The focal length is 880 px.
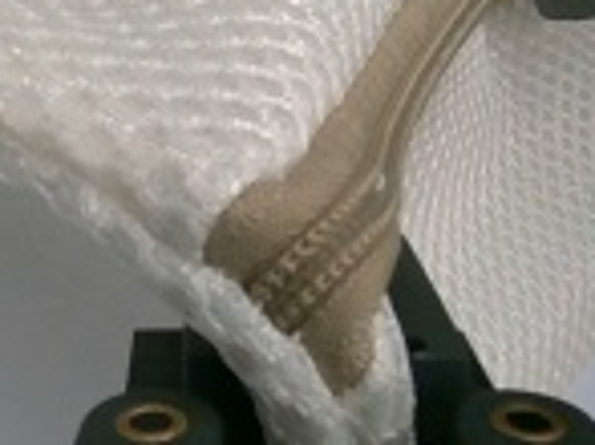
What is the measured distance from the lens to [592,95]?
209mm

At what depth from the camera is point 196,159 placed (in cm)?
7.1

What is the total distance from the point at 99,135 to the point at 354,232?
2.3 centimetres

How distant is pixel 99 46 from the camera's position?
3.12 inches

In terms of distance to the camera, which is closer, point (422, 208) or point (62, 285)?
point (62, 285)

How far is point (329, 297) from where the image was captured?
0.229ft

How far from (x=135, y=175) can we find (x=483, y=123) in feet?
0.413

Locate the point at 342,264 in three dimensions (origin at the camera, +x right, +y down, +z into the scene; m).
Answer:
(0.003, 0.003, 0.071)

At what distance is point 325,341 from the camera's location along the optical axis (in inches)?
2.72

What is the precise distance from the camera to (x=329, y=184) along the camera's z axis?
77mm

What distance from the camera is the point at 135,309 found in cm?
13.2

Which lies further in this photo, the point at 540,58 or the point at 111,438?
the point at 540,58

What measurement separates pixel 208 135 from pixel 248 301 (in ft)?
0.048

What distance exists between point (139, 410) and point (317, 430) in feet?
0.046

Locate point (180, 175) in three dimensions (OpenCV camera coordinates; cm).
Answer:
(-1.0, -0.4, 7.0)

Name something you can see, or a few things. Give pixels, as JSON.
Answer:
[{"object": "beige zipper", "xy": [394, 131]}]

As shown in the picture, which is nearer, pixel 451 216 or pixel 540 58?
pixel 451 216

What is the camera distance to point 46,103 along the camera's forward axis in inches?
2.86
